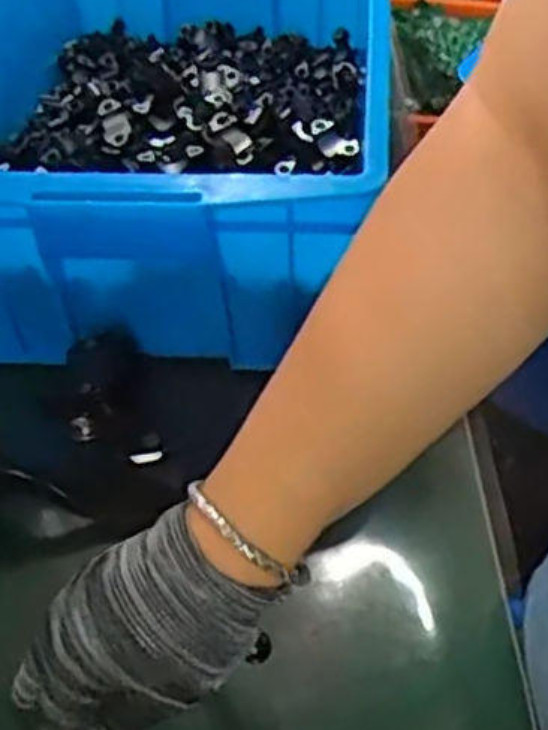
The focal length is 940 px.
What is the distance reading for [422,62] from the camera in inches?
68.04

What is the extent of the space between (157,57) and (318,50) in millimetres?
151

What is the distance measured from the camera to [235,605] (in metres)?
0.388

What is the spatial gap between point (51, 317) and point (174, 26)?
377mm

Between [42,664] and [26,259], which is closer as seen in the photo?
[42,664]

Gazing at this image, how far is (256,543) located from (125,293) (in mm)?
248

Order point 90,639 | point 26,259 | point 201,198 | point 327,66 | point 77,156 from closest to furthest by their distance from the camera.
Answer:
1. point 90,639
2. point 201,198
3. point 26,259
4. point 77,156
5. point 327,66

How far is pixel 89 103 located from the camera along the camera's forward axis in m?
0.695

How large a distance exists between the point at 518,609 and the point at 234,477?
0.219m

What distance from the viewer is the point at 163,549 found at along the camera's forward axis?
39.2 cm

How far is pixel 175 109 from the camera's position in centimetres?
68.0

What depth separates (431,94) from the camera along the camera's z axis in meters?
1.719

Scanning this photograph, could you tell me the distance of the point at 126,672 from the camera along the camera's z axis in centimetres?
38.1

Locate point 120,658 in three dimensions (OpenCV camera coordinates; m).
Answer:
(-0.062, 0.119, 0.379)

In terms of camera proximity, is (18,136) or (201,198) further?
(18,136)

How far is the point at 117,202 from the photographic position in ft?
1.725

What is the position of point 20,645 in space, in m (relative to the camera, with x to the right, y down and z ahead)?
(-0.144, 0.160, 0.535)

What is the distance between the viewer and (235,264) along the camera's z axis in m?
0.577

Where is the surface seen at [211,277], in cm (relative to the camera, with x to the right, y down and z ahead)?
(-3.9, -5.5, 58.6)

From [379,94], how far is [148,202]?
0.170 m

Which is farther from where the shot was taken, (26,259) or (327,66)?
(327,66)

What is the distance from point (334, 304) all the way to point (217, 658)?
157 mm

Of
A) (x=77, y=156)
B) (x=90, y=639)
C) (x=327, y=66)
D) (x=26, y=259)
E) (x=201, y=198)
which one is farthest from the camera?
(x=327, y=66)
